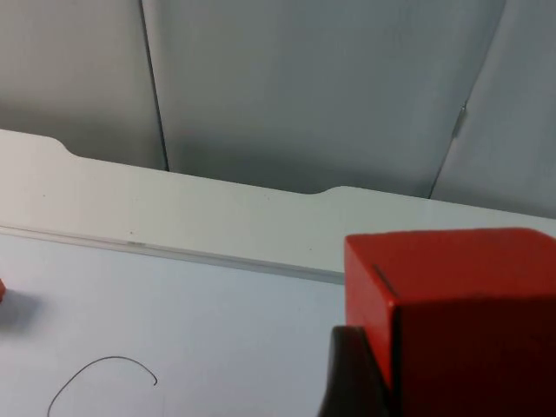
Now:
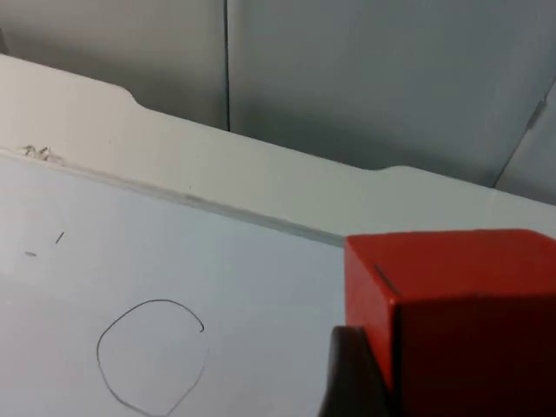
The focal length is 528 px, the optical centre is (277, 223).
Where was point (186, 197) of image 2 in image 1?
[127, 245]
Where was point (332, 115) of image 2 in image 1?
[267, 145]
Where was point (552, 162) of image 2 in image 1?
[481, 167]
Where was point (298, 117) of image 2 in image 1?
[234, 150]
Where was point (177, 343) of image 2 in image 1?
[131, 400]
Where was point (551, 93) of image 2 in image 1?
[469, 103]
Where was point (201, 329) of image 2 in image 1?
[155, 382]
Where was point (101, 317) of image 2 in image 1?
[48, 383]
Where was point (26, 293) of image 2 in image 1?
out of view
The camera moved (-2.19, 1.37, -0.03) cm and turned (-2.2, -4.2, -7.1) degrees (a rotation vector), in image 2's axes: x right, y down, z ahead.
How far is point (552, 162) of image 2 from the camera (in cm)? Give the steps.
Same point in image 1: (481, 167)
Lens distortion: small
With the camera's turn undone = (481, 167) rotated by (2.2, 4.2, 7.1) degrees = (535, 173)
Shift in x = 535 − 552 = -17 px
Pixels from centre = 535 − 277 = 258 px
Depth = (focal length × move right − pixels from centre × move ahead) ÷ shift = (528 × (-2.19) − 258 × (-0.03)) ÷ (-17) = (-1156.32 − (-7.74)) ÷ (-17) = -1148.58 ÷ (-17) = 67.6 cm
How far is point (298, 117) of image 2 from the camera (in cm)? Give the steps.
Same point in image 1: (234, 150)
Lens distortion: small
With the camera's turn undone = (234, 150) rotated by (2.2, 4.2, 7.1) degrees = (283, 127)
Shift in x = 283 − 298 = -15 px
Pixels from centre = 283 − 277 = 6 px
Depth = (focal length × move right − pixels from centre × move ahead) ÷ shift = (528 × (-2.19) − 6 × (-0.03)) ÷ (-15) = (-1156.32 − (-0.18)) ÷ (-15) = -1156.14 ÷ (-15) = 77.1 cm
